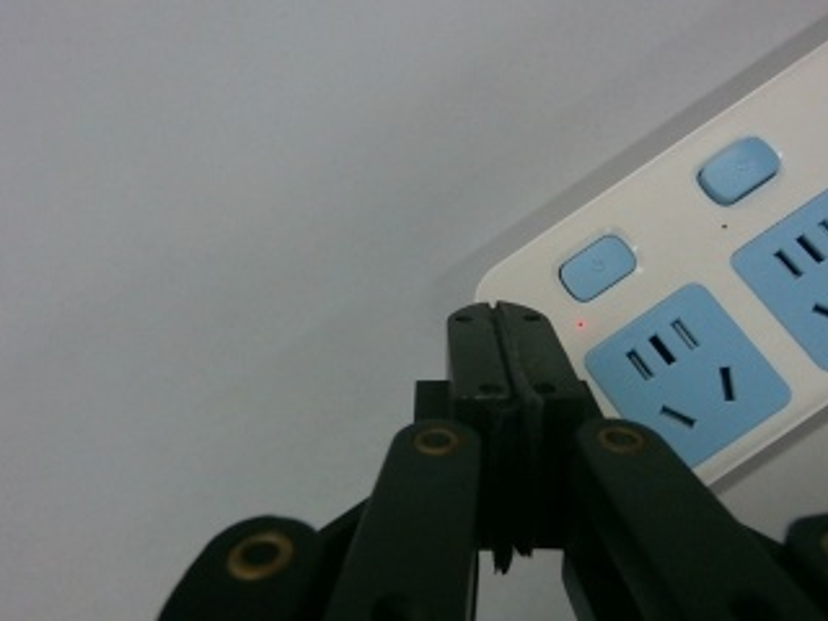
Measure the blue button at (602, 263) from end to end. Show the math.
True span ≈ 1.9 cm
Endpoints: (566, 289), (627, 246)
Span in the image = √((627 − 566)² + (289 − 246)²) = 75 px
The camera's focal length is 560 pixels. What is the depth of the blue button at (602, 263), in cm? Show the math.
Distance = focal length × true span ÷ span in the image = 560 × 1.9 ÷ 75 = 14.2 cm
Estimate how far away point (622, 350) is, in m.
0.133
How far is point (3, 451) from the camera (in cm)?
18.9
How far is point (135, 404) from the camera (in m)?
0.185
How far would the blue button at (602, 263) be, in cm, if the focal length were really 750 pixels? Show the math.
Distance = focal length × true span ÷ span in the image = 750 × 1.9 ÷ 75 = 19.0 cm
